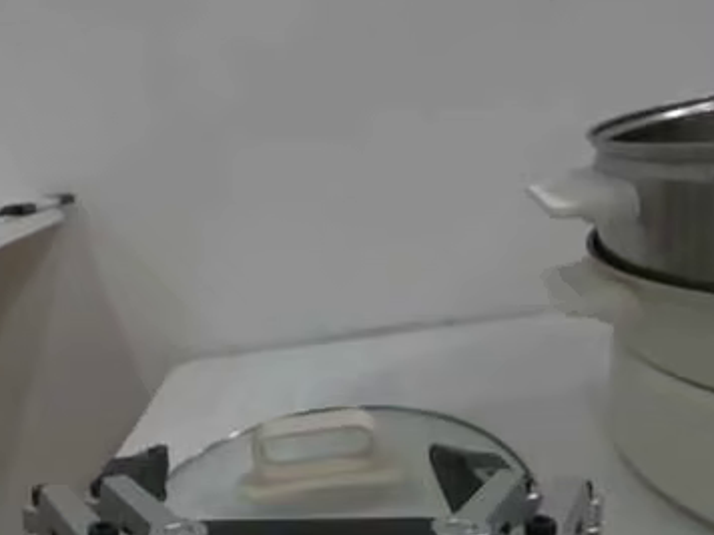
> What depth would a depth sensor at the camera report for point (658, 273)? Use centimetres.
37.8 centimetres or so.
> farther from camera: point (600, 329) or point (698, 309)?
Point (600, 329), it's more distant.
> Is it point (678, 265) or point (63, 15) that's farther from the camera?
I think point (63, 15).
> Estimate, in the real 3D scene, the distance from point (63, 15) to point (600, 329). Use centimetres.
~65.4 centimetres
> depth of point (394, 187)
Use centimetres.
Approximately 73.4 centimetres.
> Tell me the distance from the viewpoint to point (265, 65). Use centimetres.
Approximately 70.4 centimetres.
